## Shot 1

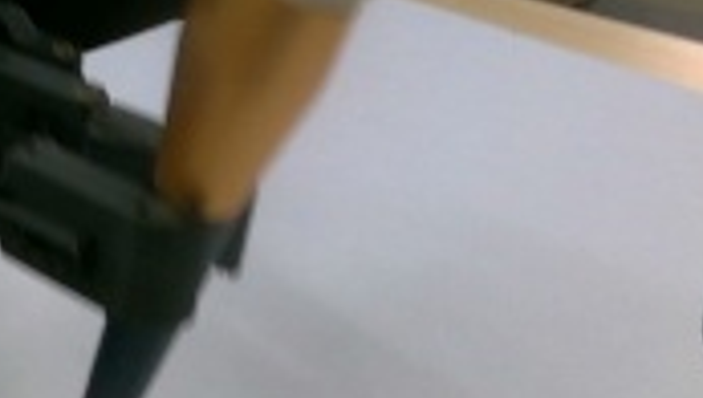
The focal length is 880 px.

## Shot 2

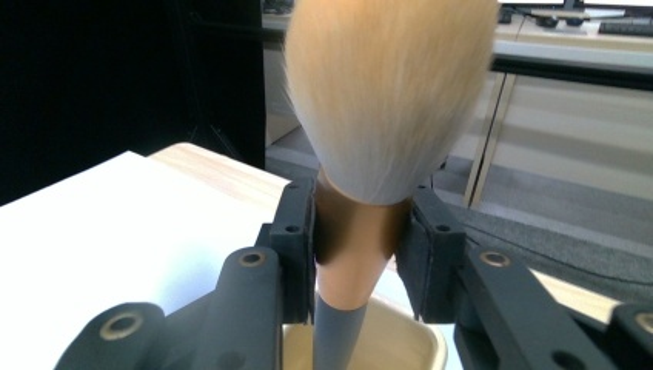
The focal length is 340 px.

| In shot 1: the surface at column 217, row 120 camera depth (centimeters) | 14.3 |
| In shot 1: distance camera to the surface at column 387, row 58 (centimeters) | 53.5 |
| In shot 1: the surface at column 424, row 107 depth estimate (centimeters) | 48.0 |
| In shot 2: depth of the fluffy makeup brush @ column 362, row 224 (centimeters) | 8.4 |
